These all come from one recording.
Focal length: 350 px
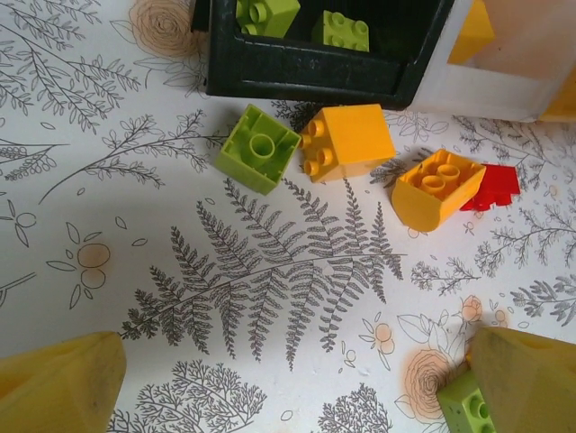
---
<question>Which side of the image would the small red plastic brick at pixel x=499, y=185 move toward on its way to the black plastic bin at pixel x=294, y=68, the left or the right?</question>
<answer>left</answer>
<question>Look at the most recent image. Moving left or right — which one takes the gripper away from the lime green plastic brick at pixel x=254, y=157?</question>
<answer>right</answer>
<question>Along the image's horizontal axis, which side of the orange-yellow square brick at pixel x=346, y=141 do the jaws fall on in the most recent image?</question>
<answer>left</answer>
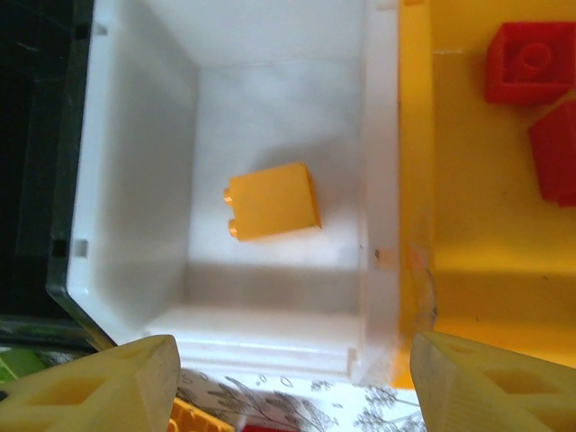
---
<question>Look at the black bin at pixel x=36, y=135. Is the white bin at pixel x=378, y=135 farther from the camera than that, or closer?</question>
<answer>closer</answer>
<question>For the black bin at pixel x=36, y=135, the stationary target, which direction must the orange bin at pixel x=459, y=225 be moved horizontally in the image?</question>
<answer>left</answer>
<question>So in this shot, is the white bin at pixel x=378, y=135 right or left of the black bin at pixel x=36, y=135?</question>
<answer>right</answer>
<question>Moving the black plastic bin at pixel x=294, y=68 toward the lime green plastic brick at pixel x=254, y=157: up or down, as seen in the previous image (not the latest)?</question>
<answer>down</answer>
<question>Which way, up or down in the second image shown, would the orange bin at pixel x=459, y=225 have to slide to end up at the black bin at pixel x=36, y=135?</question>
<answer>up</answer>
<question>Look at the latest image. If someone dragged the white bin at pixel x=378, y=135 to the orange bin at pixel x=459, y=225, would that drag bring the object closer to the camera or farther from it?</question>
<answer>farther</answer>
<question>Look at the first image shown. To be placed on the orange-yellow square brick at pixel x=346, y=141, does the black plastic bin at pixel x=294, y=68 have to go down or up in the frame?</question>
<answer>down</answer>
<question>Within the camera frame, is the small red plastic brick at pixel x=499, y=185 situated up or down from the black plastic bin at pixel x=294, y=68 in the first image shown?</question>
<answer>down</answer>
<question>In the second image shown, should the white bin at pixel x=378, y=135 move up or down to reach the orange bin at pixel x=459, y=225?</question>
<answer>down</answer>
